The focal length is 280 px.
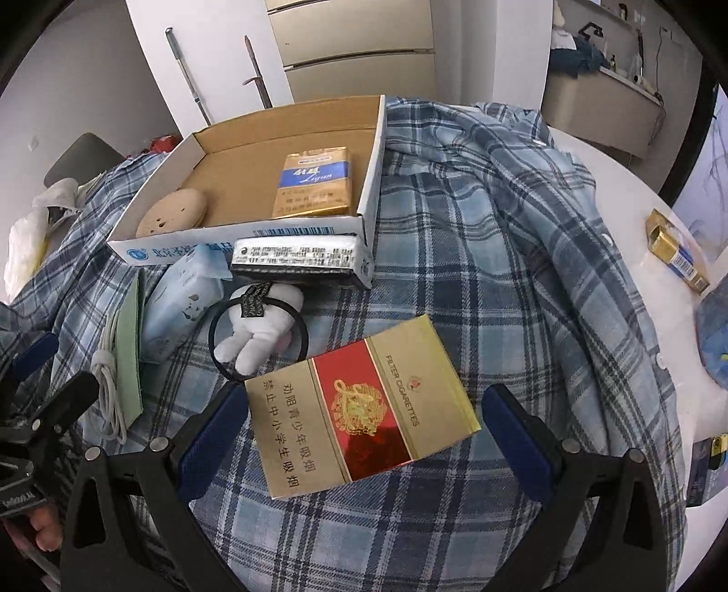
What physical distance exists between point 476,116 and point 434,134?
0.169 ft

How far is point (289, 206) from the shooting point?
0.175m

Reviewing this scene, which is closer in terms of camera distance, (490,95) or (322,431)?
(322,431)

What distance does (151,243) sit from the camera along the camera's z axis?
0.166 metres

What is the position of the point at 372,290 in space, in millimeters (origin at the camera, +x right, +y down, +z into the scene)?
(6, -8, 159)

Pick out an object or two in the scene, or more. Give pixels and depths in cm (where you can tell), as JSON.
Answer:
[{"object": "red-gold cigarette carton", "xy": [364, 405], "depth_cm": 10.4}, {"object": "bare white table", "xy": [637, 182]}, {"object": "small gold box", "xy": [674, 251]}]

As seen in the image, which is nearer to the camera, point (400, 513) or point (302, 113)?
point (400, 513)

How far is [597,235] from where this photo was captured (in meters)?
0.119

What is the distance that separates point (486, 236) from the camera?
0.544ft

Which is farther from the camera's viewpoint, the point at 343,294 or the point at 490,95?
the point at 490,95

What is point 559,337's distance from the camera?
11.4 cm

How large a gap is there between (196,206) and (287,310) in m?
0.164

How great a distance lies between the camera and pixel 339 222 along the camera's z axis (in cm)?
14.0

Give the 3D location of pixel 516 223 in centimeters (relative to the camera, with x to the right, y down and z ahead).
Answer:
(10.3, -5.4, 16.3)

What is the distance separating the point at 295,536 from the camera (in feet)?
0.313

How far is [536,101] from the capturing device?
77.4cm

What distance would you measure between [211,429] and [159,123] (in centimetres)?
367.7

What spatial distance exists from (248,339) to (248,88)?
5.450 ft
